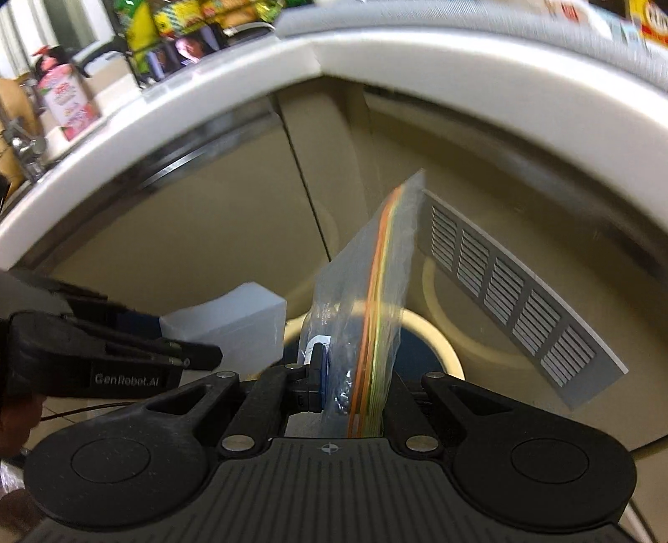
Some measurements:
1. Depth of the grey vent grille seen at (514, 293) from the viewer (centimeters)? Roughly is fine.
about 22 centimetres
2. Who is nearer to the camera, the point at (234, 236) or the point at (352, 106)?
the point at (352, 106)
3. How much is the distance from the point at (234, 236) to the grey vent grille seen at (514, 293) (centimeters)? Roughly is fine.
about 30 centimetres
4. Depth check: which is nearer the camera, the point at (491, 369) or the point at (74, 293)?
the point at (74, 293)
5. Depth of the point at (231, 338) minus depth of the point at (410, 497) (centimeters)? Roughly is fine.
about 18 centimetres
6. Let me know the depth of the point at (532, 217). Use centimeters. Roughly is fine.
about 16 centimetres
